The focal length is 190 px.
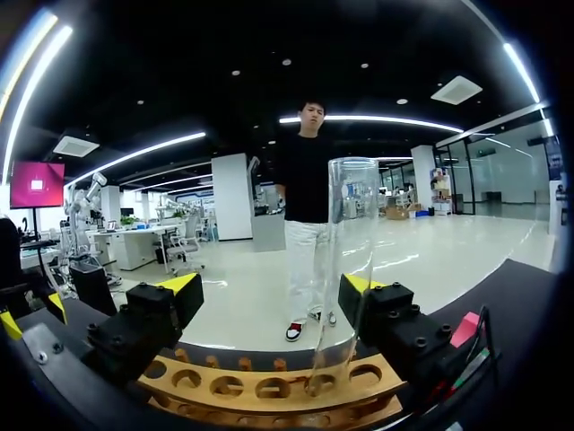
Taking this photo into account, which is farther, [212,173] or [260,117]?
[212,173]

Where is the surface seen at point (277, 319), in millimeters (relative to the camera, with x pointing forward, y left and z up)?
(1442, -18, -951)

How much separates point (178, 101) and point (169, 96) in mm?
226

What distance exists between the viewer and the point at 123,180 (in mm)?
4906

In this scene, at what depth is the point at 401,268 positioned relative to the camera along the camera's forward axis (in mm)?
1918

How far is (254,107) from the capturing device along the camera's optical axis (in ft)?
10.356

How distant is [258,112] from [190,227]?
97.52 inches

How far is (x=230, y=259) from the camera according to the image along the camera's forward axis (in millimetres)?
3370

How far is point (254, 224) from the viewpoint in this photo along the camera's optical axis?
3.726m

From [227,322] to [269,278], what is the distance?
1.045m

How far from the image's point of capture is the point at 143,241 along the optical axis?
9.938ft

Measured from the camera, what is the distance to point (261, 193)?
17.925 ft

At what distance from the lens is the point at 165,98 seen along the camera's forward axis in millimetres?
2244

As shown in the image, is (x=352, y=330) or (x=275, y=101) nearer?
(x=352, y=330)

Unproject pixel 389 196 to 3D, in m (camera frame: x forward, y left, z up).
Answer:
(5.325, -3.683, 0.414)

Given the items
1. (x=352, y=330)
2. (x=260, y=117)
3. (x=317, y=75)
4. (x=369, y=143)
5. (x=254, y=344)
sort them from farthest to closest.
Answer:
1. (x=369, y=143)
2. (x=260, y=117)
3. (x=317, y=75)
4. (x=254, y=344)
5. (x=352, y=330)

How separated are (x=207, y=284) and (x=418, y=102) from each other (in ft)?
16.934

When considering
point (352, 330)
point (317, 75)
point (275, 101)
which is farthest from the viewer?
point (275, 101)

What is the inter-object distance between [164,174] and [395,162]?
7.668 metres

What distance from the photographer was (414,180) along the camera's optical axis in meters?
4.953

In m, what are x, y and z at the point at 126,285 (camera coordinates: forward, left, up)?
(1.956, 2.177, -1.109)

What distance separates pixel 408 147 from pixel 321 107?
571.1 centimetres

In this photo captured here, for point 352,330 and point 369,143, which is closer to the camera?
point 352,330
